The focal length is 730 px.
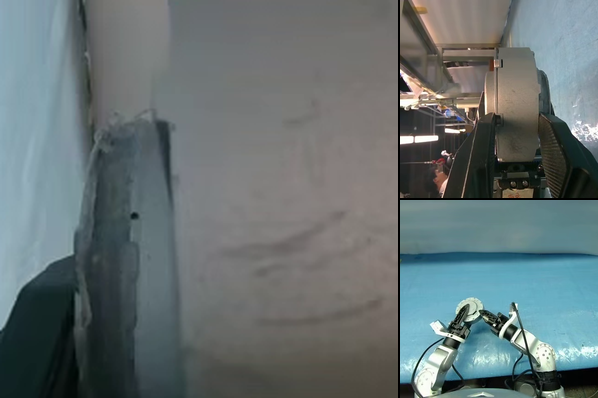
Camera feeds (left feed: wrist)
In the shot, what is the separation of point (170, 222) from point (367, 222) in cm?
2.0

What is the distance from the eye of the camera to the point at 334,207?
2.76 inches

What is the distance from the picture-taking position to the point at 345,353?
2.63 inches

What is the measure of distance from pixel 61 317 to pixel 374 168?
3.6cm

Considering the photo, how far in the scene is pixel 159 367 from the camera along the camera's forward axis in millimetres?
72

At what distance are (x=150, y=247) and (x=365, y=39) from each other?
3.4 centimetres

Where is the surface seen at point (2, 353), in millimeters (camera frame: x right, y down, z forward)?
(-20, 15, 75)

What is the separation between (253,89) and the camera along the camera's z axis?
0.08 metres

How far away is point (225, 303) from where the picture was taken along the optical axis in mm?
68

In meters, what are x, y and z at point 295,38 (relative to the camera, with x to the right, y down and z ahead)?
(0.011, -0.019, 0.083)

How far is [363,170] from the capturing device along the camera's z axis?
2.83 inches

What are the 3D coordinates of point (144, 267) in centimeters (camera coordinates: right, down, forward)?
(-0.5, 0.7, 7.4)

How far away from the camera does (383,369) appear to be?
6.6 cm

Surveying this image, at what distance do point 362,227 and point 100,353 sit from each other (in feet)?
0.10

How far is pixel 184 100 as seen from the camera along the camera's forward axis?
0.255ft

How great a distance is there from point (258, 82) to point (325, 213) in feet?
0.06

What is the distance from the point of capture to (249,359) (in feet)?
0.22
